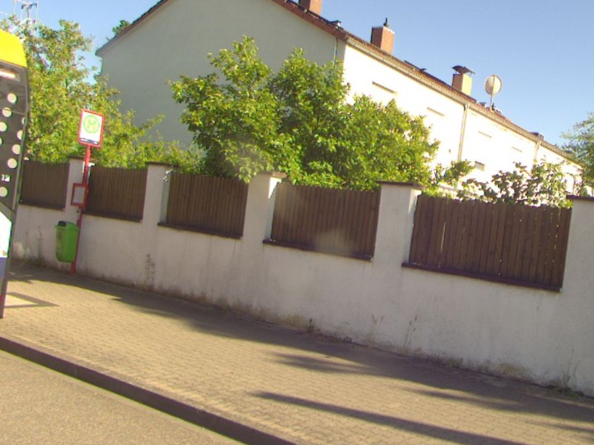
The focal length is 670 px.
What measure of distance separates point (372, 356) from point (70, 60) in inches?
494

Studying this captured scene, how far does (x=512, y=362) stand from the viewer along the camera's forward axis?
7.32 m

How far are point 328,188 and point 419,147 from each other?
3.73 metres

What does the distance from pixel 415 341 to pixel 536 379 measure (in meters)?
1.67

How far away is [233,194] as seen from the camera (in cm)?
1100

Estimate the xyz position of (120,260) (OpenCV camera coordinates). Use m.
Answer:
(-3.11, 0.67, 12.74)

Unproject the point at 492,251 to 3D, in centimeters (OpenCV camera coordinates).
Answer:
(234, 33, 774)

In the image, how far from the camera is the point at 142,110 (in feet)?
70.4

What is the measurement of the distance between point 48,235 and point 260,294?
6.10 m

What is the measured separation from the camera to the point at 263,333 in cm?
937

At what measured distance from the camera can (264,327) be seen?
32.0 feet

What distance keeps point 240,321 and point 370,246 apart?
7.91ft

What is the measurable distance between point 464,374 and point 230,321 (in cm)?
380

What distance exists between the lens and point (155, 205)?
12149mm

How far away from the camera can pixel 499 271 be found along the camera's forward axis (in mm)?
7666

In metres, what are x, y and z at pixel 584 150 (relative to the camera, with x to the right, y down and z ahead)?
(6.75, -1.67, 14.97)

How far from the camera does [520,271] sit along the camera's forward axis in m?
7.47

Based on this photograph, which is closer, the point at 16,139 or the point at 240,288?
the point at 16,139

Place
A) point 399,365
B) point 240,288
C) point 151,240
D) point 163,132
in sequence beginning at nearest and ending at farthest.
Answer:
1. point 399,365
2. point 240,288
3. point 151,240
4. point 163,132

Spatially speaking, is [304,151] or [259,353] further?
[304,151]

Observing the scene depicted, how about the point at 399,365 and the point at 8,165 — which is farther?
the point at 399,365

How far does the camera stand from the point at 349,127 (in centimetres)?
1102

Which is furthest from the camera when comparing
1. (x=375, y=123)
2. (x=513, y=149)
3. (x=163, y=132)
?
(x=513, y=149)
